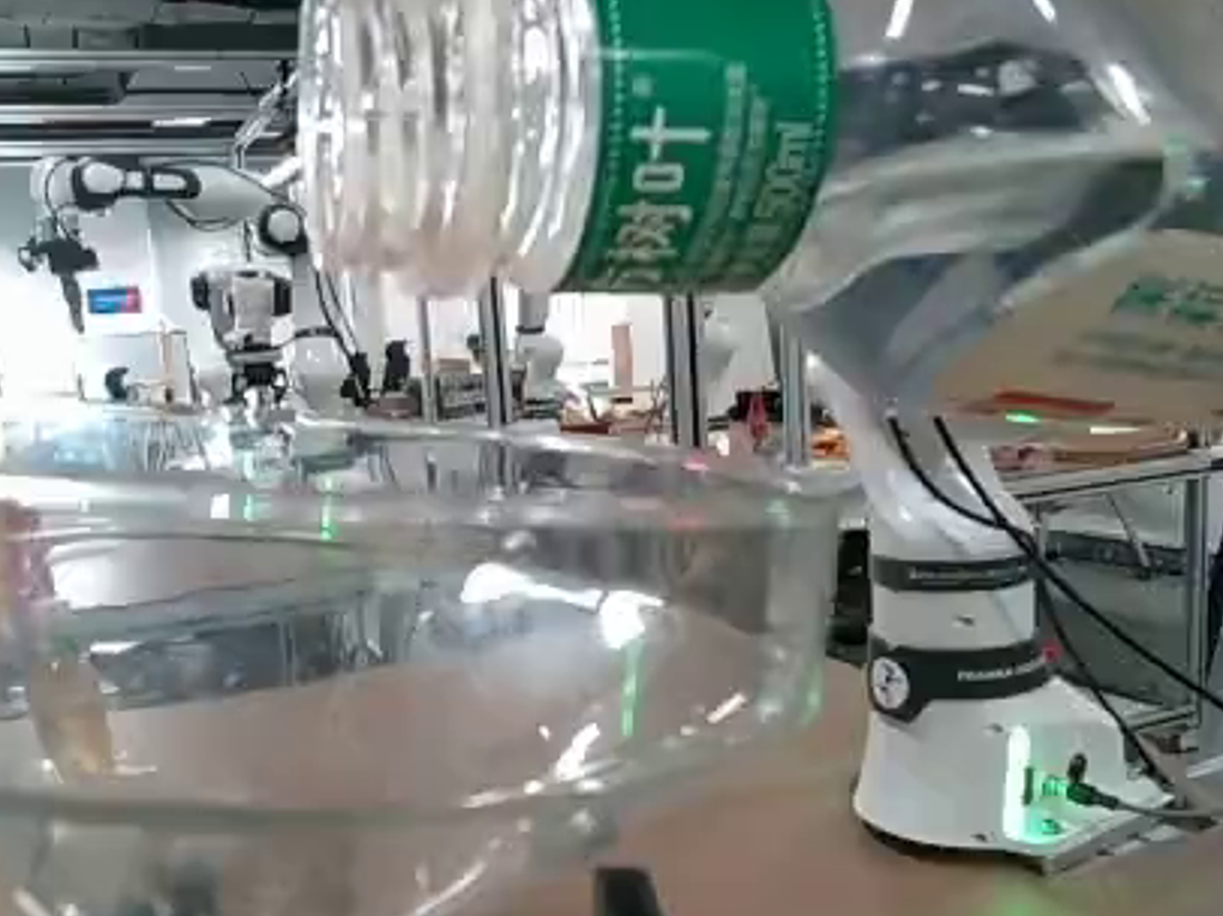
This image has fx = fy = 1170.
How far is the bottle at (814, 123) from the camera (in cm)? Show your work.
Real size ≈ 16.1 cm
Endpoints: (302, 123), (1221, 123)
Apparent size = 1221 − 302 = 919 px
Distance from the camera = focal length × real size ÷ apparent size = 1170 × 16.1 ÷ 919 = 20.5 cm
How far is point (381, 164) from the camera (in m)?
0.202
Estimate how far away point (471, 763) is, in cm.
10.5
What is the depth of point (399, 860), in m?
0.108
